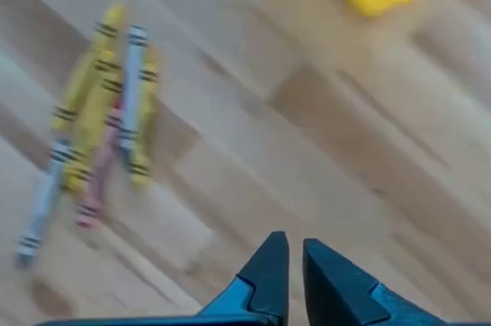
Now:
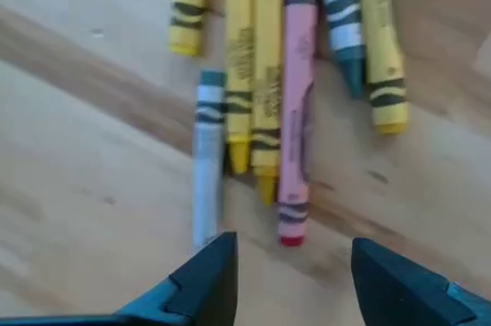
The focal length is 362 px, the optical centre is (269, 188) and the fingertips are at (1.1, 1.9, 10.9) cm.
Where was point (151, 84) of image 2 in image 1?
[35, 135]
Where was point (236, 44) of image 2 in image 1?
[82, 132]
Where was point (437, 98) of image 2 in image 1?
[159, 177]
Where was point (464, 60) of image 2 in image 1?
[170, 164]
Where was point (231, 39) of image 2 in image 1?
[80, 130]
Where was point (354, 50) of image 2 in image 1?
[128, 149]
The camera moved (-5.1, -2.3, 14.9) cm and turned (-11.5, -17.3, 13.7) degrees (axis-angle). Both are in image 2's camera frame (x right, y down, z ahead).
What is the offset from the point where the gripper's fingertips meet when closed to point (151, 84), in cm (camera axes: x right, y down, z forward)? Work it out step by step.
Same point in image 1: (35, 135)
Lens distortion: small
Corrected for the turn = (35, 135) rotated by (11.5, 17.3, -13.7) degrees = (149, 111)
Shift in y = 111 - 84 = 27 px
Pixels from centre = 111 - 188 = -77 px
Depth = (focal length · move down - pixels from centre · move ahead) / shift = (362 · (-2.3) - (-77) · 14.9) / 27 = (-832.6 - (-1147.3)) / 27 = 314.7 / 27 = 11.7 cm
Right of the camera = (x - centre x) · depth / focal length = (151 - 269) · 11.7 / 362 = -3.8 cm
Down from the camera = (y - centre y) · depth / focal length = (84 - 188) · 11.7 / 362 = -3.4 cm
Offset = (right, down, depth) - fingertips = (-3.8, -3.4, 11.7) - (1.1, 1.9, 10.9) = (-4.9, -5.3, 0.8) cm
Would closing now pinch that exact spot? no
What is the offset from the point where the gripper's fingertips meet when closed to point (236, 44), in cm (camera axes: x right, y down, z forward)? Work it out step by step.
Same point in image 1: (82, 132)
Lens distortion: too large to triangulate
Estimated depth ≈ 10.1 cm
Right of the camera = (x - centre x) · depth / focal length = (236 - 269) · 10.1 / 362 = -0.9 cm
Down from the camera = (y - centre y) · depth / focal length = (44 - 188) · 10.1 / 362 = -4.0 cm
Offset = (right, down, depth) - fingertips = (-0.9, -4.0, 10.1) - (1.1, 1.9, 10.9) = (-2.0, -5.9, -0.8) cm
Would closing now pinch that exact spot? no
